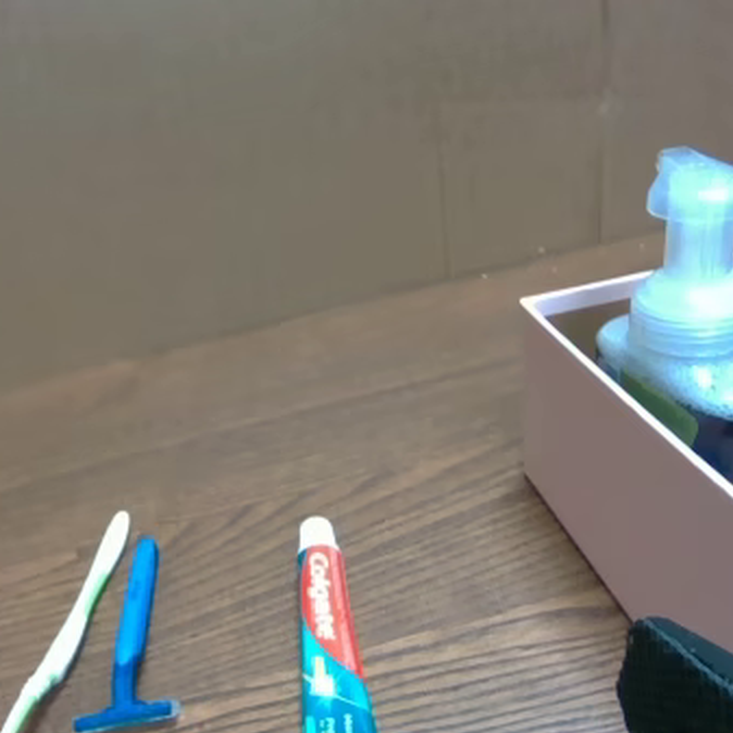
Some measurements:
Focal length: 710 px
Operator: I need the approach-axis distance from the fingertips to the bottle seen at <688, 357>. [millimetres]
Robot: 163 millimetres.
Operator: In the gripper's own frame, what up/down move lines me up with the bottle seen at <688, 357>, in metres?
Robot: Down: 0.028 metres.
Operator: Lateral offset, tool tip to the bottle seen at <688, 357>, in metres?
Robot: Right: 0.147 metres.
